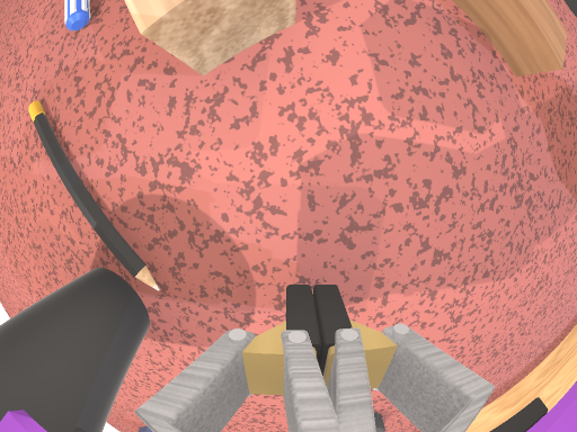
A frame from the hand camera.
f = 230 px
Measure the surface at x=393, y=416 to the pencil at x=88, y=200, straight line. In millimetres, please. About 276 mm.
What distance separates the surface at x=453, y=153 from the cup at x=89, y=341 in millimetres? About 167 mm.
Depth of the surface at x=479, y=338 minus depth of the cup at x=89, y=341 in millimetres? About 52 mm.
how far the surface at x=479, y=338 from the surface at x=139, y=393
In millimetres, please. About 290 mm.
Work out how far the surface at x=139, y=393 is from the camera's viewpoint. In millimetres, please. About 140 mm.
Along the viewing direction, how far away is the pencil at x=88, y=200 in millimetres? About 81 mm.
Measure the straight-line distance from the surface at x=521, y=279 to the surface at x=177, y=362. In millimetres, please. About 236 mm.
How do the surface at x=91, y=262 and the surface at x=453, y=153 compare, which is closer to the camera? The surface at x=453, y=153.
